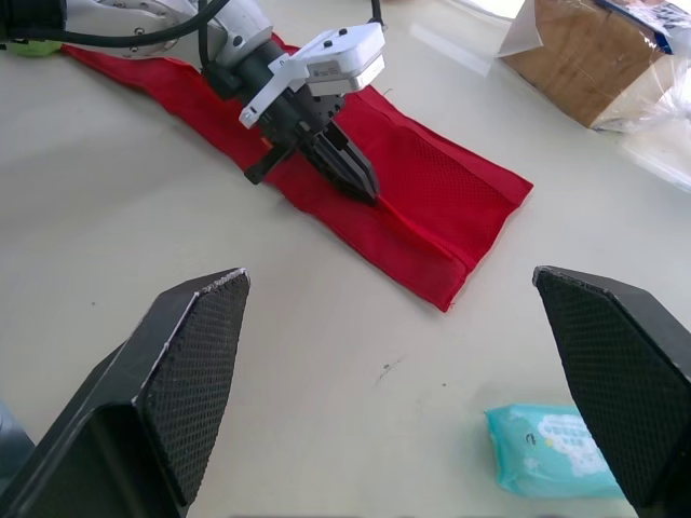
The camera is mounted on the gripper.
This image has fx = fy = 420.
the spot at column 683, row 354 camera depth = 6.1cm
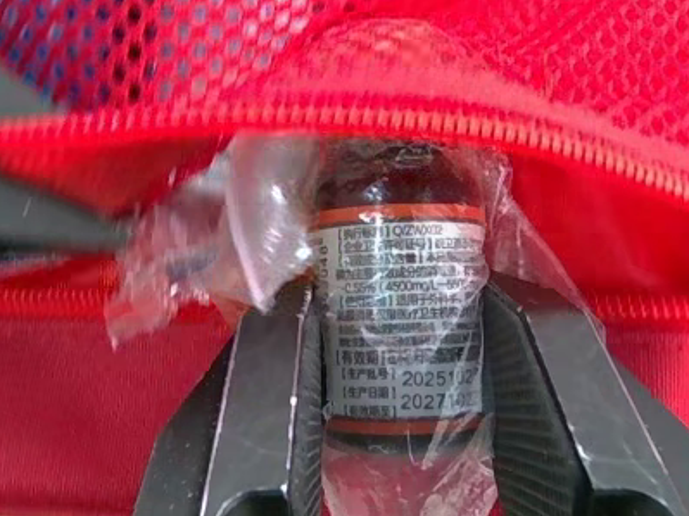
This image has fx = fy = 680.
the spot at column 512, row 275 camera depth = 9.1cm
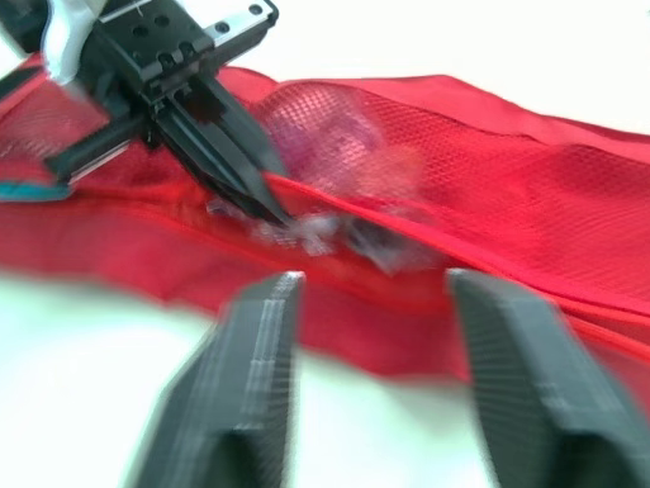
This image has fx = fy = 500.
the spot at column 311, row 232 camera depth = 20.9cm
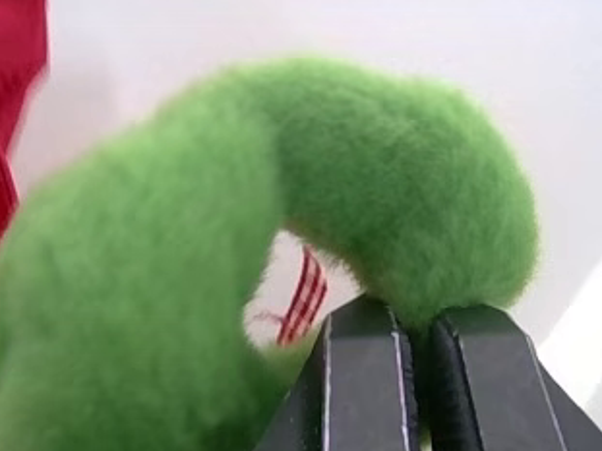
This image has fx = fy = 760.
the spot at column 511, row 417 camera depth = 6.6cm
